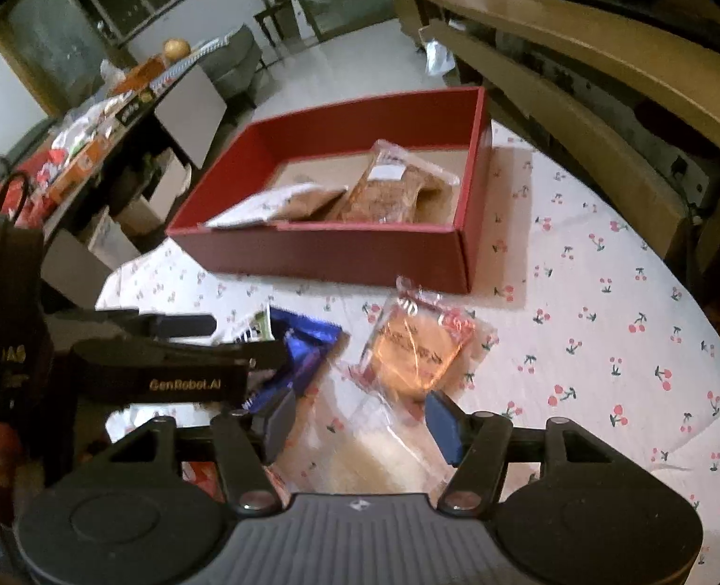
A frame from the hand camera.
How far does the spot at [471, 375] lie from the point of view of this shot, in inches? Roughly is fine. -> 8 inches
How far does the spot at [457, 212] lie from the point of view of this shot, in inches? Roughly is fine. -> 8 inches
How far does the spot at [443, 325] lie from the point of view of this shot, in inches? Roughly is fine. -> 8 inches
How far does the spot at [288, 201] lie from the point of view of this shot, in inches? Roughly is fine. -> 11 inches
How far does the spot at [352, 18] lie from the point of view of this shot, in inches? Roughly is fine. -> 75 inches
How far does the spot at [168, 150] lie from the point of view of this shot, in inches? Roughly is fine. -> 35 inches
